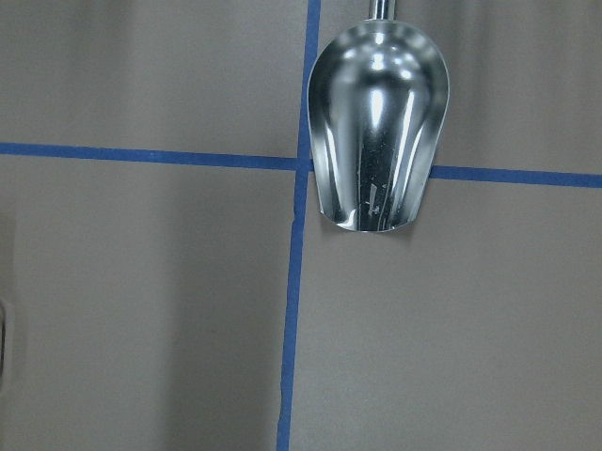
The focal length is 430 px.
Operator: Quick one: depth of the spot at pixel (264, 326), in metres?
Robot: Roughly 0.348 metres from the viewpoint.
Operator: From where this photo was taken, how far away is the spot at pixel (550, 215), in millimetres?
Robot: 329 millimetres.
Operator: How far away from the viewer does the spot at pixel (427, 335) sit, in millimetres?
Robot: Estimated at 337 millimetres.
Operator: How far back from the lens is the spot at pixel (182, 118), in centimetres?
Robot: Looks like 35.3 centimetres.
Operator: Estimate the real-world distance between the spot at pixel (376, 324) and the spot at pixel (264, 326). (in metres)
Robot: About 0.089 metres apart.
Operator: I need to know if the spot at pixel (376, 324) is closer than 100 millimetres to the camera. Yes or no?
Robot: no
